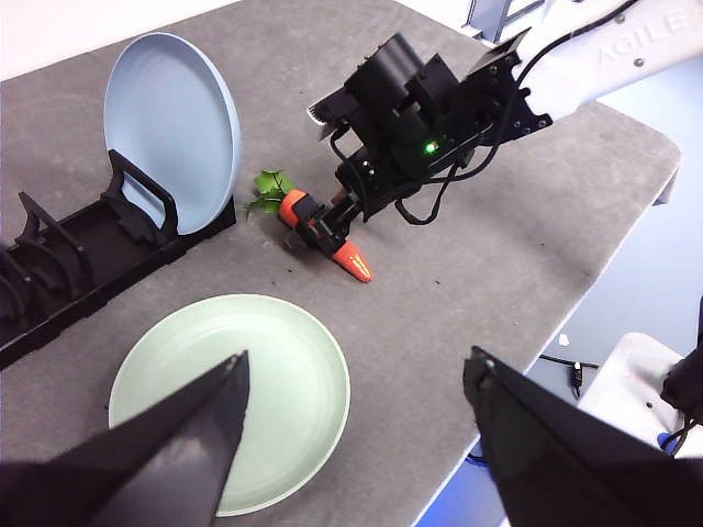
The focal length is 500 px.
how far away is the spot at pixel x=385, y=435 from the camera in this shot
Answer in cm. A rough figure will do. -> 44 cm.
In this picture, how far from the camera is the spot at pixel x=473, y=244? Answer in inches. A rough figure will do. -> 24 in.
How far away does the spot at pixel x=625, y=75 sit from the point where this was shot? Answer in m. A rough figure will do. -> 0.35 m.
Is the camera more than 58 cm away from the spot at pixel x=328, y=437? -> No.
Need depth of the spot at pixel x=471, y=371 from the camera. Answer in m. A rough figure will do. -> 0.13 m.
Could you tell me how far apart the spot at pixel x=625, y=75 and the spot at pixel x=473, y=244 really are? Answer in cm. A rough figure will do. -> 28 cm.
